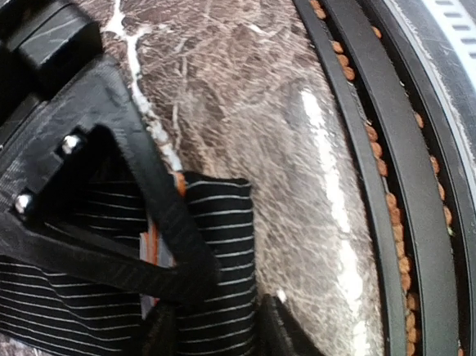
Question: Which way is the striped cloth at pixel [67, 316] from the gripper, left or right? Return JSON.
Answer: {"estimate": "left"}

